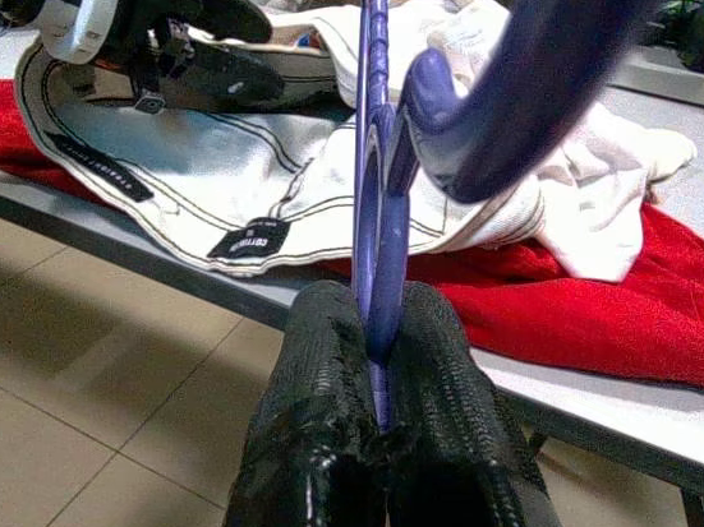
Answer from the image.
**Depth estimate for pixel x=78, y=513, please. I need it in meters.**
approximately 0.824 m

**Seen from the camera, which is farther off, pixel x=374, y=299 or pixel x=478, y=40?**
pixel x=478, y=40

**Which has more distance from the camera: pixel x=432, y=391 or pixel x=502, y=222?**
pixel x=502, y=222

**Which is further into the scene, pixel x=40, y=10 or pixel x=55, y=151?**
pixel x=55, y=151

